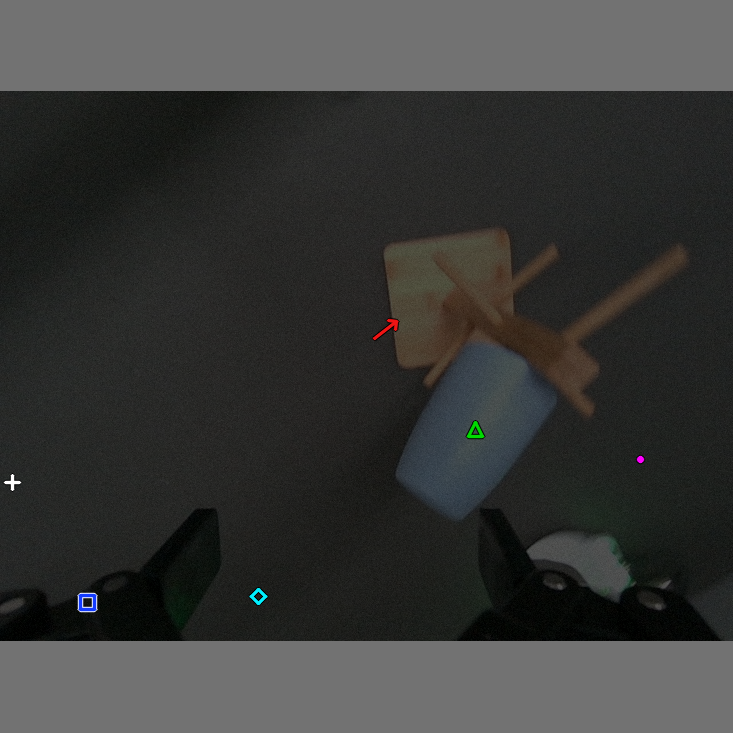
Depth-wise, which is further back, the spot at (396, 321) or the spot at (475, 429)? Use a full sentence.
From the camera's viewpoint, the farther of the spot at (396, 321) and the spot at (475, 429) is the spot at (396, 321).
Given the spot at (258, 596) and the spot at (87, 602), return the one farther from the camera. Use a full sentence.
Comparing the spot at (258, 596) with the spot at (87, 602), the object at greater depth is the spot at (258, 596).
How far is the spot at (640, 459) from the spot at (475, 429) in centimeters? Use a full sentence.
The real-world distance between the spot at (640, 459) and the spot at (475, 429) is approximately 52.0cm.
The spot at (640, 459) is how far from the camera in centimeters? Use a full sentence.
In this image, the depth of the spot at (640, 459) is roughly 65.7cm.
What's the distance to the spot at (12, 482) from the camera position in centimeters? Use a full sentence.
Relative to the camera, the spot at (12, 482) sits at a depth of 63.1cm.
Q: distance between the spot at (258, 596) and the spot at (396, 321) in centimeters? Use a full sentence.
The vector from the spot at (258, 596) to the spot at (396, 321) has a length of 48.7cm.
